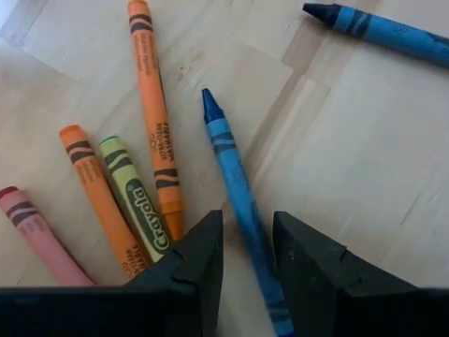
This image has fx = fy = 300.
Input: Which direction, right or left, would a camera pan that heads away from the orange crayon at (140, 21)?
1: right
2: left
Output: 1
Input: A guess about which side of the orange crayon at (140, 21) the blue crayon at (388, 33) is on turned out correct. Which side was guessed, right or left?
1: right
2: left
Output: 1
Input: Which edge should a side-to-side scan start from, right or left, if the green-yellow crayon at (153, 235) is meant to come after the blue crayon at (388, 33)?
1: right
2: left
Output: 1
Input: To find the green-yellow crayon at (153, 235) in a copy of this photo rotated 180 degrees, should you look on the left or right?
1: right
2: left
Output: 1
